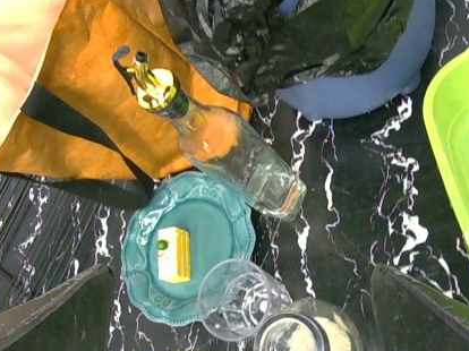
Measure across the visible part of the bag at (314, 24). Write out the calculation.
Physical size ≈ 20.9 cm
Opposite edges: (168, 24), (406, 24)
Apparent size = 406 - 168 = 238 px
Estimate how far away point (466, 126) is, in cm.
47.4
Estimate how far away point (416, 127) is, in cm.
51.1
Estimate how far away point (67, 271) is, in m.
0.689
